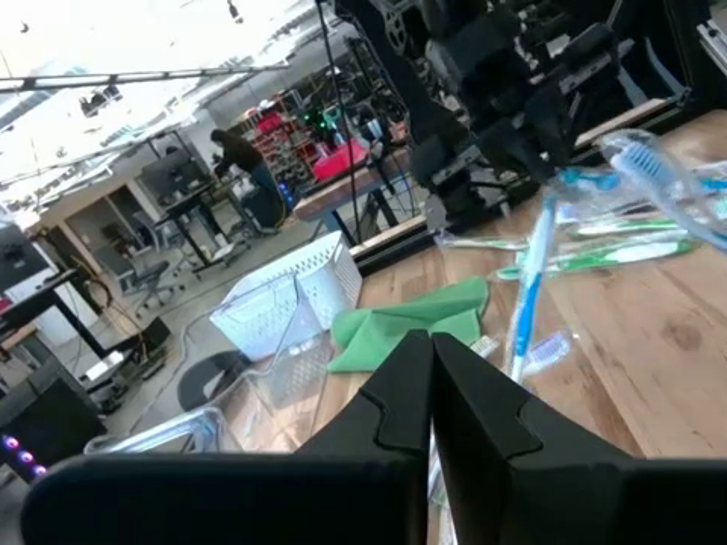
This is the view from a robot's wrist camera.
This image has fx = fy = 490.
Q: lateral offset of the green cloth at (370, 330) from the gripper fingers?
Options: 3 centimetres right | 3 centimetres left
A: 3 centimetres left
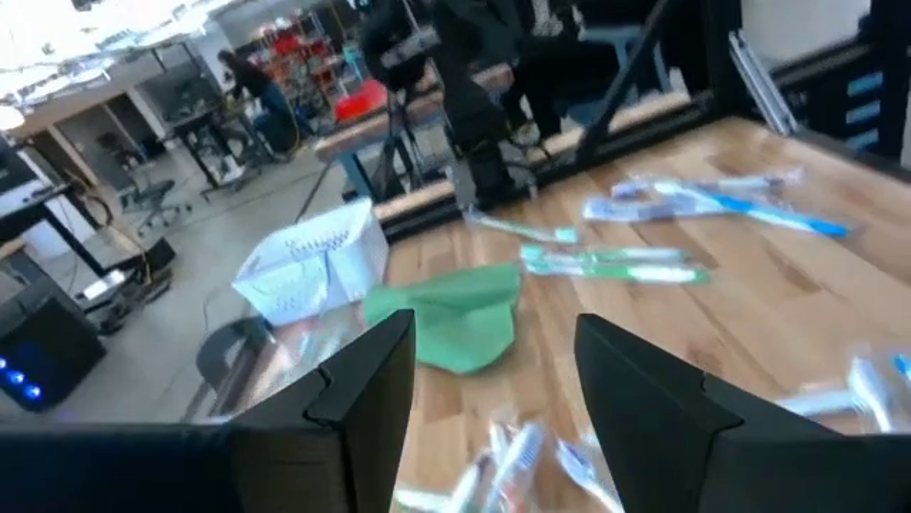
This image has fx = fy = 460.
Q: lateral offset of the toothbrush at (577, 465) from the gripper fingers?
Options: 7 centimetres right | 7 centimetres left
A: 7 centimetres right
